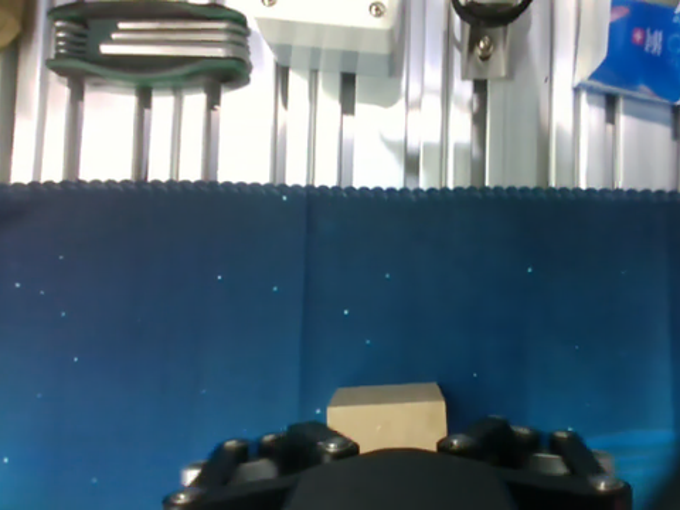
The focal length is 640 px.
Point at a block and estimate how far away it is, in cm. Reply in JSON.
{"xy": [391, 417], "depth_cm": 31.5}
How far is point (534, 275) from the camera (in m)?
0.38
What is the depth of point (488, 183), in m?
0.38
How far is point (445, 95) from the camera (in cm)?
38.7
